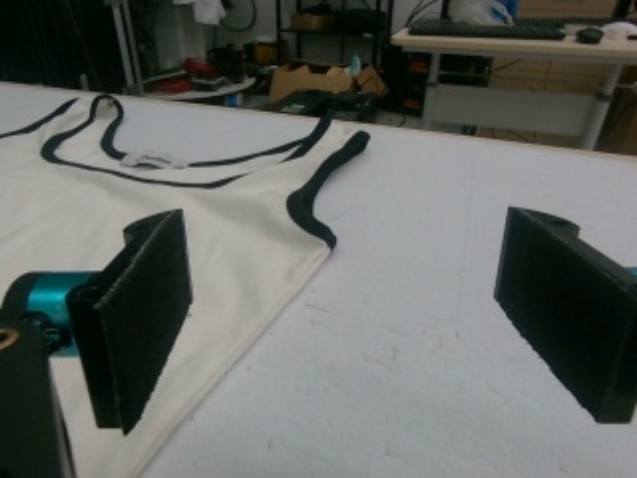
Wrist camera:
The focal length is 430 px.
- Please report the distance between the lens and point column 572, row 265. Answer in millimetres.
- 81 millimetres
- Calculate the distance from point column 136, row 152 to point column 572, row 265. Answer in millimetres.
- 344 millimetres
- I'd like the distance from the camera to point column 626, row 407. Answer in millimetres.
- 73 millimetres
- State how much farther from the camera point column 144, row 78 is than point column 172, row 357. Answer in millimetres.
- 2348 millimetres
